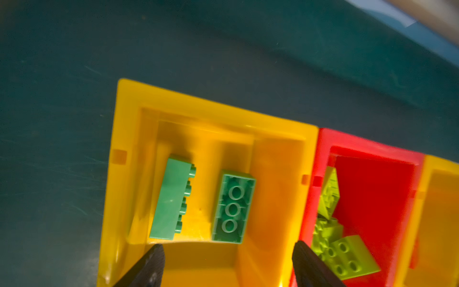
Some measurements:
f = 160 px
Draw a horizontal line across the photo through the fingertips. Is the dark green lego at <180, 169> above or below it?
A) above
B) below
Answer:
A
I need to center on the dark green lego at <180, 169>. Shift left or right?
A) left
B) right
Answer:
A
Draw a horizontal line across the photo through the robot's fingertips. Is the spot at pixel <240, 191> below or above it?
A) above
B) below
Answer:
A
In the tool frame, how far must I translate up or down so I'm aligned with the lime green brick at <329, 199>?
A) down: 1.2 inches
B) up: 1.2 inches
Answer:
A
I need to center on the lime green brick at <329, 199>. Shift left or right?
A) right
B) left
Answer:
A
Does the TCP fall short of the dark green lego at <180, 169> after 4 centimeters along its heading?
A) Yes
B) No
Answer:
A
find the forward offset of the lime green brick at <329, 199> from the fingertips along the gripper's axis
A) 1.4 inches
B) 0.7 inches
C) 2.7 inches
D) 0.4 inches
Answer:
C
